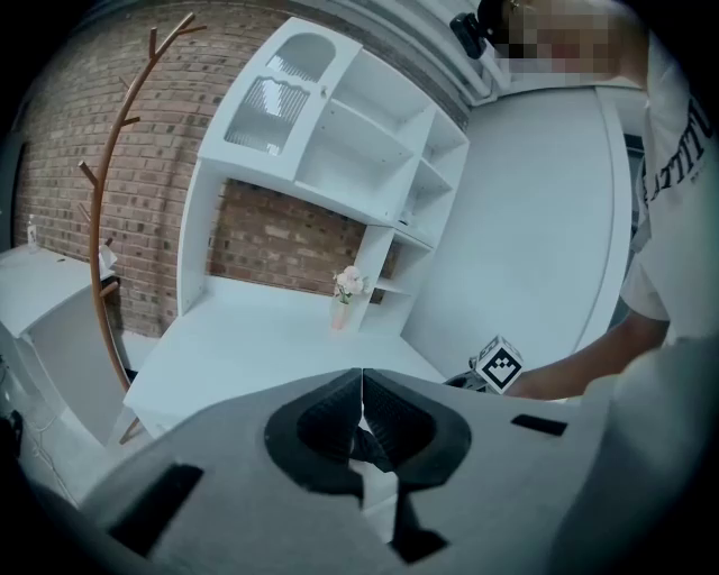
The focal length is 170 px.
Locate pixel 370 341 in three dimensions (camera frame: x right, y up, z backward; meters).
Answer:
(0.051, -0.249, -0.746)

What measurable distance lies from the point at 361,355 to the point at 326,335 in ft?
0.55

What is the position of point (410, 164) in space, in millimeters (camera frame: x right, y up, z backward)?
(210, 499, -586)

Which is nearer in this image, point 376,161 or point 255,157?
point 255,157

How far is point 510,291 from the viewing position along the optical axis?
2.253 feet

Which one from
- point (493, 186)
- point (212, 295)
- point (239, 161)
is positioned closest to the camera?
point (239, 161)

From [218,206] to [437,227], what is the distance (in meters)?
1.02

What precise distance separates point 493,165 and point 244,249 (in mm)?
1536

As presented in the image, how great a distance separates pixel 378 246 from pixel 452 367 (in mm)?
817

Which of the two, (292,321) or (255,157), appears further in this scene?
(292,321)

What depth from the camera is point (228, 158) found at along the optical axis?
323 mm

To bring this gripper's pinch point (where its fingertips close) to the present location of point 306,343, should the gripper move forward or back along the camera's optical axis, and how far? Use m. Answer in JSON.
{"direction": "forward", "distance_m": 0.477}

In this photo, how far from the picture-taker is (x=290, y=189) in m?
0.52

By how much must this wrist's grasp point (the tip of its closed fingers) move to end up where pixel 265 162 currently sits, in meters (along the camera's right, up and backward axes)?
(-0.263, 0.397, -0.260)

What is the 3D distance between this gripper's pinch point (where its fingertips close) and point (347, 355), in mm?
532

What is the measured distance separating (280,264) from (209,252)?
0.34m

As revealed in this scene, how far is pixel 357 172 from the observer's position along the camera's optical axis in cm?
71.0

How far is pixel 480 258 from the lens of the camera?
2.787 ft

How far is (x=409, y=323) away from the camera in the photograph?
1.22 m

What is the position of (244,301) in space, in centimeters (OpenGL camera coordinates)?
(-51.6, -6.5, -68.2)

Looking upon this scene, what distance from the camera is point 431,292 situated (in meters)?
1.10

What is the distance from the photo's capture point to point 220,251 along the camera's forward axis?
64.7 centimetres

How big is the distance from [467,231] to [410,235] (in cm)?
53.3

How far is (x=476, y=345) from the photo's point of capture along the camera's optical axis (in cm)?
78.3

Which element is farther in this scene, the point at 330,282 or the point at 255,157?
the point at 330,282

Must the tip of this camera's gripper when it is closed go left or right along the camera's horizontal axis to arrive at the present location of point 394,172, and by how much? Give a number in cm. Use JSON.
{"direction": "right", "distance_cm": 15.2}

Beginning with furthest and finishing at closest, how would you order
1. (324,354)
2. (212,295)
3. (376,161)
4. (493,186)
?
(493,186)
(376,161)
(212,295)
(324,354)
